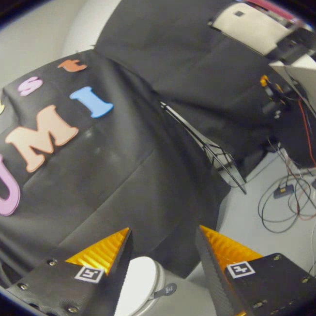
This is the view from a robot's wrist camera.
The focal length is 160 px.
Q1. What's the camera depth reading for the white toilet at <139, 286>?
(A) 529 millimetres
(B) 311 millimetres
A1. (B)

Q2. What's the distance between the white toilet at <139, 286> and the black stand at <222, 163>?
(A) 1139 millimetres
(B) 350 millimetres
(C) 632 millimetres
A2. (A)

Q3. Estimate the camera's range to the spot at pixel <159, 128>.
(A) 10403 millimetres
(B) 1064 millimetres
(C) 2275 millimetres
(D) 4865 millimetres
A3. (B)

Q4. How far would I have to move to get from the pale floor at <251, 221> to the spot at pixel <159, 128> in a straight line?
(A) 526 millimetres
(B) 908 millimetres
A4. (B)

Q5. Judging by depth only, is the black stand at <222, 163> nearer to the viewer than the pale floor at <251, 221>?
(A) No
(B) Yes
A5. (A)

